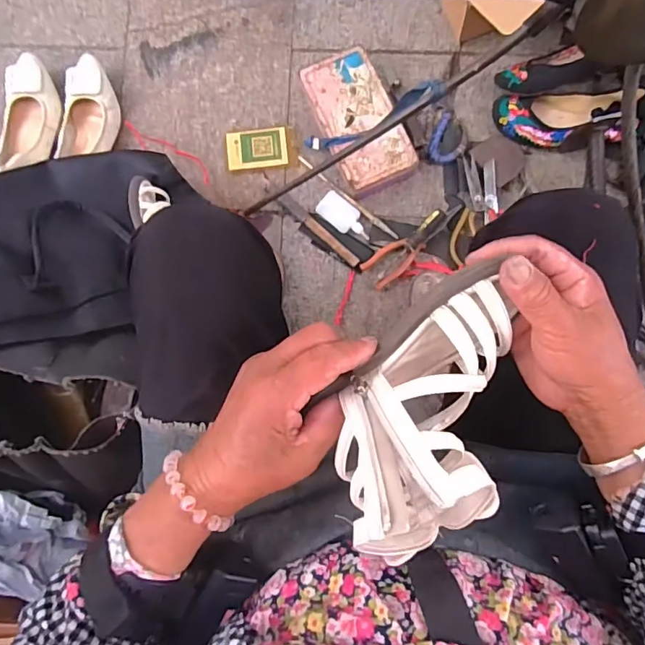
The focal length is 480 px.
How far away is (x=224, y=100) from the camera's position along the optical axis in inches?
31.28

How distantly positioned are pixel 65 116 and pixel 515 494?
826 mm

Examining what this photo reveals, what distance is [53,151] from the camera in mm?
757

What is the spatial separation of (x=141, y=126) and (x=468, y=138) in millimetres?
526

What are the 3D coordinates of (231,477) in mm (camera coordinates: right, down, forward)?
(-48, 86, 266)

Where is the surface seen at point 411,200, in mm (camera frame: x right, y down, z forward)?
(149, -198, 769)

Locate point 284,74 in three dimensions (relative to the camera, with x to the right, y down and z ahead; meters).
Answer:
(-0.057, -0.407, 0.792)

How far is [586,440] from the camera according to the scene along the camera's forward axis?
0.979ft

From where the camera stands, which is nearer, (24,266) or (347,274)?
(24,266)

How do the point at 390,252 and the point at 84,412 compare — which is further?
the point at 390,252

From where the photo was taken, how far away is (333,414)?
283 millimetres

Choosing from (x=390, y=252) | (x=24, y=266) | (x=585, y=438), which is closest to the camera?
(x=585, y=438)

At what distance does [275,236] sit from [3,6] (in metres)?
0.580

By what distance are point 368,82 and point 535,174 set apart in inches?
11.86

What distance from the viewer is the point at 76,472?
1.974 ft

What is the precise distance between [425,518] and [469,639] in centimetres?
6.3

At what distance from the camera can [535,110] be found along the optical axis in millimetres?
756

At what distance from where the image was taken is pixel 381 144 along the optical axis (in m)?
0.736

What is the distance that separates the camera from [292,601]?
283mm

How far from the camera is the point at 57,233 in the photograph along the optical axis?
2.110 feet

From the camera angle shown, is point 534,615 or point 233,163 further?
point 233,163

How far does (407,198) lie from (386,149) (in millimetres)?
83

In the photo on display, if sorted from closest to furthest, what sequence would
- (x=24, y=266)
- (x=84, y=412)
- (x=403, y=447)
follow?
(x=403, y=447) → (x=24, y=266) → (x=84, y=412)
